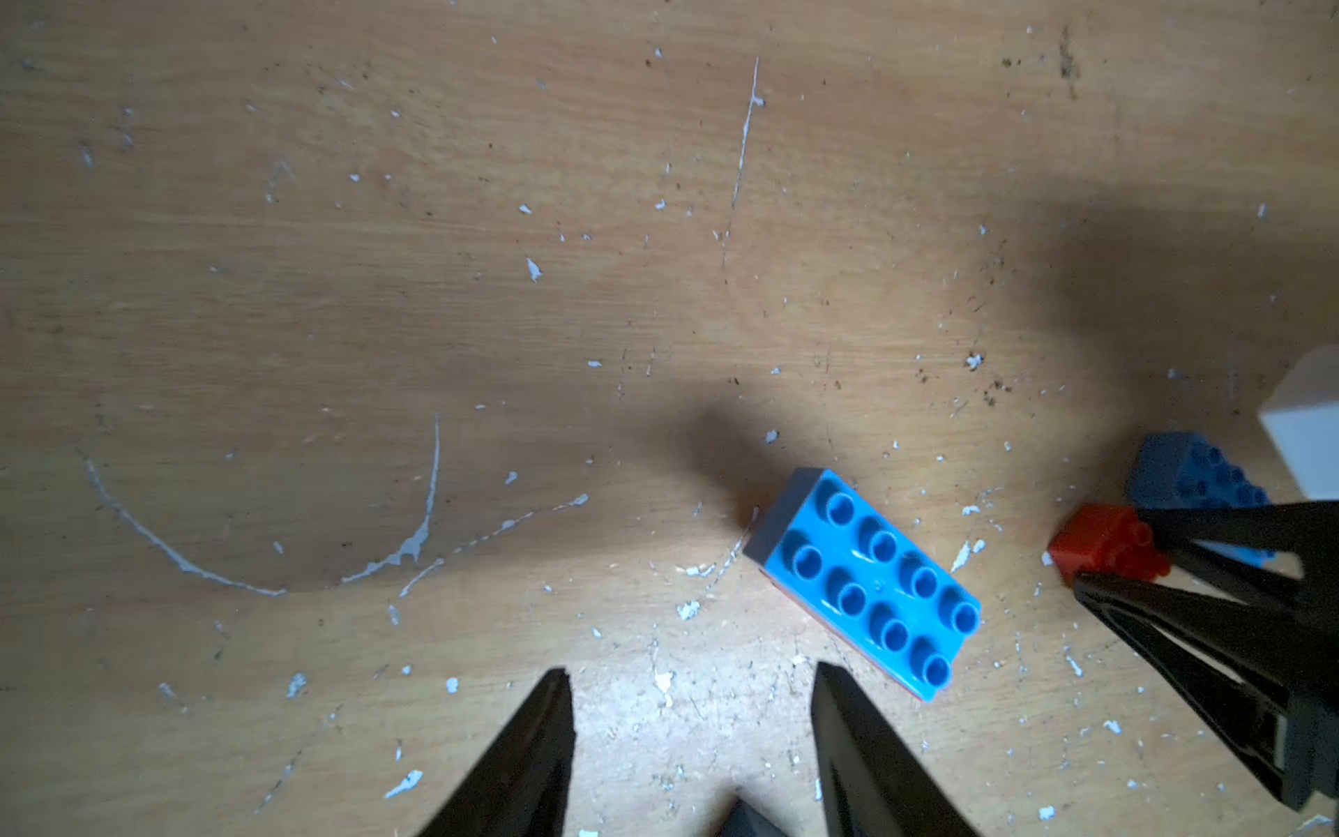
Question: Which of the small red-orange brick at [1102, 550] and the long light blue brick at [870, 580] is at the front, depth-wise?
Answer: The nearer one is the long light blue brick.

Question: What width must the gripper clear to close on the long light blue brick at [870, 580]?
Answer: I'd say 3.7 centimeters.

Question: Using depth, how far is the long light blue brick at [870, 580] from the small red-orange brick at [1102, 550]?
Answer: My estimate is 12.8 centimeters.

